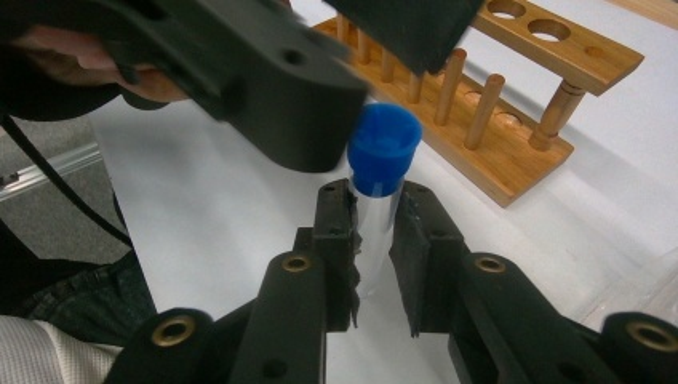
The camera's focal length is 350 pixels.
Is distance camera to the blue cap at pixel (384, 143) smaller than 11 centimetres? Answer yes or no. Yes
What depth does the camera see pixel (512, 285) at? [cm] About 6.5 centimetres
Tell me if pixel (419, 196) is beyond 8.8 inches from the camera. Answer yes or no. No
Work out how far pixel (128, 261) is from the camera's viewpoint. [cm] About 30.0 centimetres
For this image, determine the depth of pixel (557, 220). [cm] About 22.3 centimetres
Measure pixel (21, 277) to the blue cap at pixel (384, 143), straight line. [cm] About 37.0 centimetres
